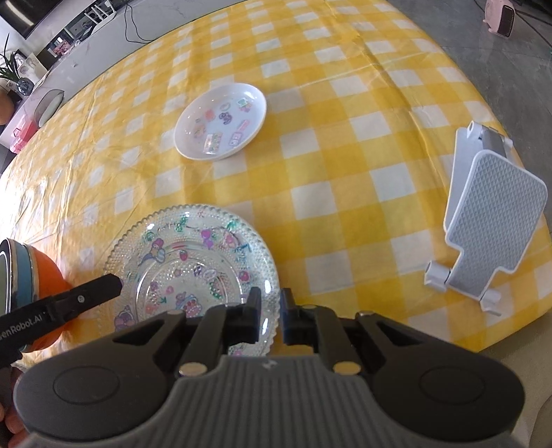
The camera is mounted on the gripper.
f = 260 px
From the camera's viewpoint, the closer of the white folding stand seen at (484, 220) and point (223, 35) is the white folding stand seen at (484, 220).
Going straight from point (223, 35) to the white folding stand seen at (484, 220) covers 408 millimeters.
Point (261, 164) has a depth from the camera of 224 millimeters.
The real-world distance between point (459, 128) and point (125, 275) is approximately 313 millimeters.
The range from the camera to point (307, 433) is 36 millimeters.
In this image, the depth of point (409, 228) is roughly 176 millimeters.
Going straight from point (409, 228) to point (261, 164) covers 133 millimeters.
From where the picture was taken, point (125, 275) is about 184 millimeters away.
